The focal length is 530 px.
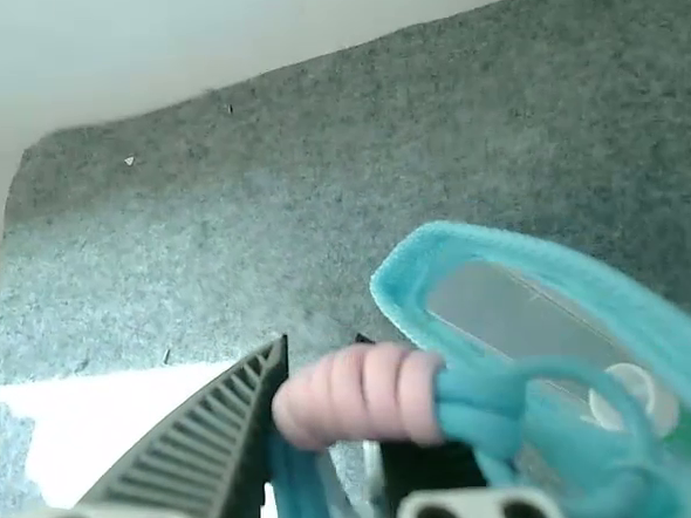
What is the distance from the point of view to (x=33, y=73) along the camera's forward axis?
17.10 inches

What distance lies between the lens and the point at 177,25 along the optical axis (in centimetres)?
40.1

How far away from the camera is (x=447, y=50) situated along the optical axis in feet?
1.131

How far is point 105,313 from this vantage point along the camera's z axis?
374 mm

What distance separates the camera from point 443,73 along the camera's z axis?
1.120ft

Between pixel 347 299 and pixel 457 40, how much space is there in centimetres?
18.1

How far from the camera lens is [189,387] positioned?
332 millimetres

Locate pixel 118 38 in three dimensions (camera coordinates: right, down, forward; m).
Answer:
(-0.175, -0.171, 0.410)

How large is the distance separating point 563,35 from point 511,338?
184 mm

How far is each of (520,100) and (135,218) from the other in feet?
0.915

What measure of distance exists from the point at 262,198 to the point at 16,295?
217mm

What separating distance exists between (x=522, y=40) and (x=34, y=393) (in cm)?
40.5

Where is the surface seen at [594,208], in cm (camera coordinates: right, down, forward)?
(13.3, -2.7, 28.7)

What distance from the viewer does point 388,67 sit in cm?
35.8

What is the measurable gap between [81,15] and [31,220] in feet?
0.542

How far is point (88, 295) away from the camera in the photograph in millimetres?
385

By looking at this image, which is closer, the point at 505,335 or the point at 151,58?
the point at 505,335

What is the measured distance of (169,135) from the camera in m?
0.409

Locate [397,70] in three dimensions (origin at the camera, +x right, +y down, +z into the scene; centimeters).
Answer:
(3.5, -12.5, 35.5)

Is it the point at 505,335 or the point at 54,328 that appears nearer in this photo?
the point at 505,335
